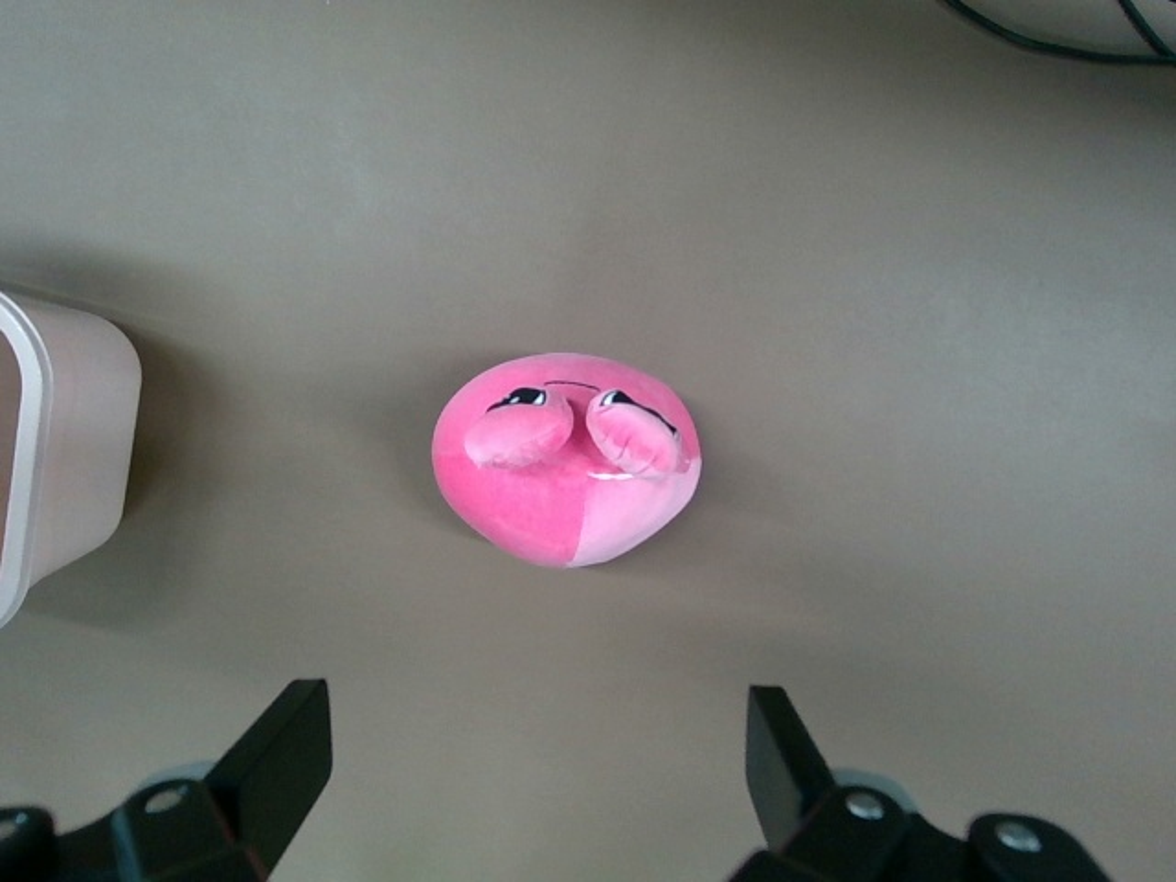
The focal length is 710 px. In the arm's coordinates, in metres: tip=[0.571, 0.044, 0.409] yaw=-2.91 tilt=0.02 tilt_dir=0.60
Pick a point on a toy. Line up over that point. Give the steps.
Toy: pixel (572, 462)
Spot straight below the gripper: (579, 491)
Offset right in the picture ≈ -0.004 m
Offset up in the picture ≈ 0.018 m
Picture right, in the arm's axes = (cos(yaw), sin(yaw)) = (cos(-2.91), sin(-2.91)) = (-0.973, -0.230)
Picture up, in the arm's axes = (-sin(yaw), cos(yaw)) = (0.230, -0.973)
Move = offset right × picture right + offset up × picture up = -0.004 × (-0.973, -0.230) + 0.018 × (0.230, -0.973) = (0.008, -0.017) m
New position = tip + move = (0.571, 0.044) + (0.008, -0.017) = (0.579, 0.027) m
Length of the move = √(0.008² + (-0.017)²) = 0.019 m
Lined up already (within 0.02 m)? 0.019 < 0.02, so yes
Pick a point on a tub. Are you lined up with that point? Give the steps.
Tub: pixel (65, 443)
Spot straight below the gripper: (579, 491)
Offset right in the picture ≈ -0.336 m
Offset up in the picture ≈ 0.027 m
Picture right, in the arm's axes = (cos(yaw), sin(yaw)) = (cos(-2.91), sin(-2.91)) = (-0.973, -0.230)
Picture up, in the arm's axes = (-sin(yaw), cos(yaw)) = (0.230, -0.973)
Move = offset right × picture right + offset up × picture up = -0.336 × (-0.973, -0.230) + 0.027 × (0.230, -0.973) = (0.333, 0.051) m
New position = tip + move = (0.571, 0.044) + (0.333, 0.051) = (0.904, 0.095) m
Length of the move = √(0.333² + 0.051²) = 0.337 m
Lined up (within 0.02 m)? 0.337 ≥ 0.02, so no
